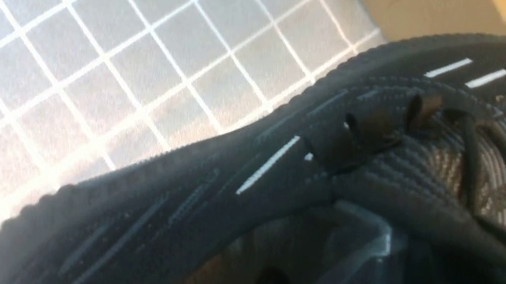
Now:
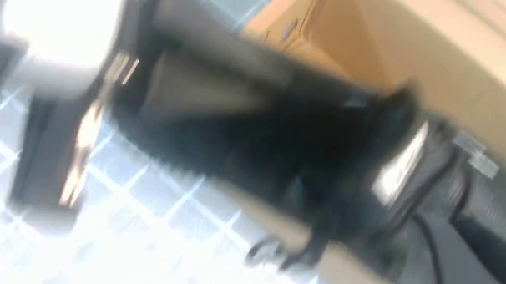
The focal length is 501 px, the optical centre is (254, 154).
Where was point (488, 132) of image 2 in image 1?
out of view
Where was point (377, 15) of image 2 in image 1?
out of view
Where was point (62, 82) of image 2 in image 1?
out of view
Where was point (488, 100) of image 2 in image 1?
out of view
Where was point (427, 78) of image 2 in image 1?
out of view
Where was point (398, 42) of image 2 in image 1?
out of view
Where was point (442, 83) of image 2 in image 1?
out of view
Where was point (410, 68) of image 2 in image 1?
out of view
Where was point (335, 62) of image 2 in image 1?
out of view
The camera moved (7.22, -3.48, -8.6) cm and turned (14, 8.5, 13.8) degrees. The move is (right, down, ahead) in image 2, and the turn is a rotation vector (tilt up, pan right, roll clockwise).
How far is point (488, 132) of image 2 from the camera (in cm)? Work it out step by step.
Same point in image 1: out of view, so can't triangulate
Depth ~ 47.7 cm
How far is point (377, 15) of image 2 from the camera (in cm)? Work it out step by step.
Same point in image 1: out of view, so can't triangulate
Depth ~ 46.4 cm
